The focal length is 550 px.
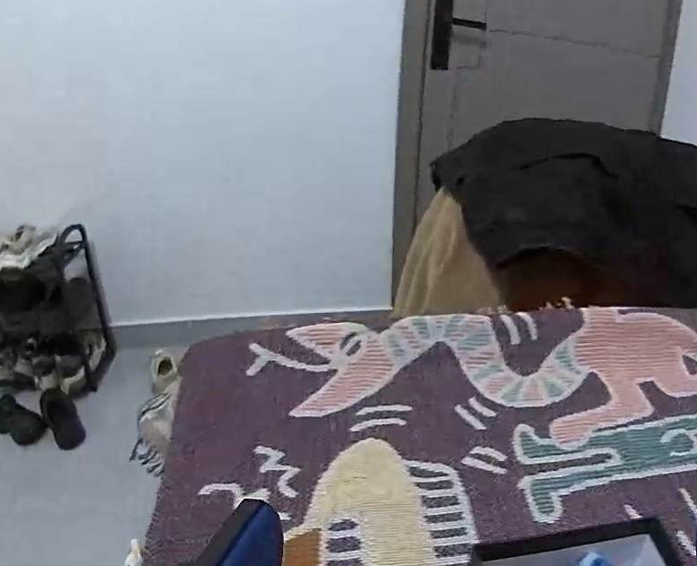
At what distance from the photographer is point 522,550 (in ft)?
0.79

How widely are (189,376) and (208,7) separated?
134.6 centimetres

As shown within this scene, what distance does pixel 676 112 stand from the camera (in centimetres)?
150.1

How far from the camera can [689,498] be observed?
1.010 ft

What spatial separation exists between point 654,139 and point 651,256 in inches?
7.77

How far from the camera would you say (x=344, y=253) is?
1.79 m

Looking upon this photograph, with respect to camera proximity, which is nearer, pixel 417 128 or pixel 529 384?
pixel 529 384

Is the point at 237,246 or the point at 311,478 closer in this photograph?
the point at 311,478

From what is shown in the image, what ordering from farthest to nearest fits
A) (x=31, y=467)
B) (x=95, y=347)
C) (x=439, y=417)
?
(x=95, y=347) > (x=31, y=467) > (x=439, y=417)

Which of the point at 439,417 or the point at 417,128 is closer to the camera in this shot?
the point at 439,417

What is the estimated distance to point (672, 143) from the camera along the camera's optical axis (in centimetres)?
69.5

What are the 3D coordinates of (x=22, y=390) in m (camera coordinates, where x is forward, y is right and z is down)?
(1.628, -1.135, 0.309)

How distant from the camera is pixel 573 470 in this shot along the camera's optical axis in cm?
34.8

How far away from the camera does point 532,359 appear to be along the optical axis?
18.29 inches

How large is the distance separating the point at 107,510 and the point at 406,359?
3.773 ft

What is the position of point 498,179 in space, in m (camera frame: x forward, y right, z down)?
(0.656, 0.180, -0.129)

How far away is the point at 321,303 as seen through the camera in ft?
6.14

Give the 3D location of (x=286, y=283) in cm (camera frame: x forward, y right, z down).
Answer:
(183.4, -20.7, 0.1)

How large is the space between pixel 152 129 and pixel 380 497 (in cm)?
151.2

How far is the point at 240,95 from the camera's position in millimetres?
1555

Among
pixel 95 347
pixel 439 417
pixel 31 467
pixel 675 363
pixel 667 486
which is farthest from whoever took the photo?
pixel 95 347

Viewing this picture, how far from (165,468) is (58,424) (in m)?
1.33

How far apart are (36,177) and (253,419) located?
1.60 meters
